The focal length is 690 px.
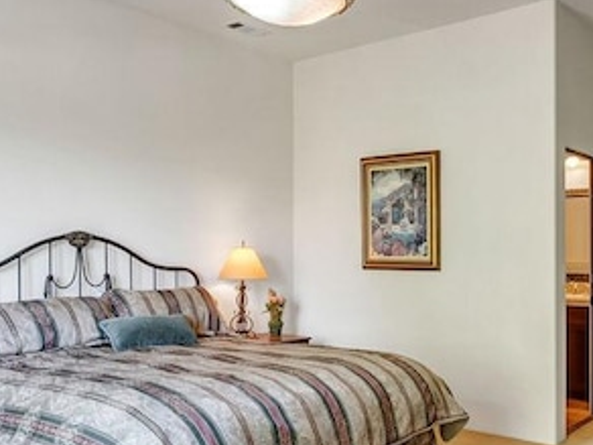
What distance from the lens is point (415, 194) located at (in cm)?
534

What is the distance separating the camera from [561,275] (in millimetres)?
4572

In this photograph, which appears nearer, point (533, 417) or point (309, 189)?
point (533, 417)

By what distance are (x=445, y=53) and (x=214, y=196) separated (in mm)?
2102

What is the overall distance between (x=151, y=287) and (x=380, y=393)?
233cm

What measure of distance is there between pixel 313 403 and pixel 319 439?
0.16m

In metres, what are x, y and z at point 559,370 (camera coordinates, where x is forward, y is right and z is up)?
(4.54, 1.81, -1.02)

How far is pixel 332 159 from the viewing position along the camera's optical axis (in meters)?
5.98

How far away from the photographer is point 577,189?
658cm

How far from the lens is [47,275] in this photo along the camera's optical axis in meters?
4.63

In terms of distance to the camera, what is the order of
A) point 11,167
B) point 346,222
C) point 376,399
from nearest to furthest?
point 376,399 → point 11,167 → point 346,222

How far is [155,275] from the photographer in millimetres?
5177

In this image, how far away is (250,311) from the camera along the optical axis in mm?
5851

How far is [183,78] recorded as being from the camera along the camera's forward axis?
5420 mm

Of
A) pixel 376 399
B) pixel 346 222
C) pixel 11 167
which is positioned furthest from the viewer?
pixel 346 222

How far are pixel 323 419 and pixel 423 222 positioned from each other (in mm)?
2590

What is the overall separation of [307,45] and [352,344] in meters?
2.50

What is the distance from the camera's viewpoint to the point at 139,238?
16.7 ft

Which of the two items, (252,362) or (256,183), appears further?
(256,183)

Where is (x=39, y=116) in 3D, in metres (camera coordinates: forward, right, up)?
(4.64, -1.59, 0.66)

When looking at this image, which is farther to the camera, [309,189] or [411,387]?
[309,189]

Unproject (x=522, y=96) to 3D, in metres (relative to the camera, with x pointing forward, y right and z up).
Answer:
(4.72, 1.58, 0.88)

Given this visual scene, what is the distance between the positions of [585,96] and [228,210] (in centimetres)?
291
